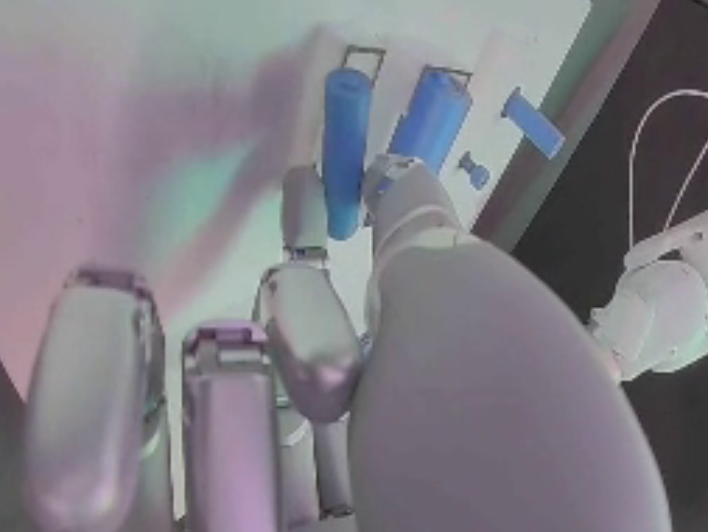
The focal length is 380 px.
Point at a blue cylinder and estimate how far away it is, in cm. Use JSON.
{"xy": [440, 102], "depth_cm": 13.9}
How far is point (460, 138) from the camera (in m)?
0.227
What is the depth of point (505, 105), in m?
0.244
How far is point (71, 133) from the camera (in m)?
0.071
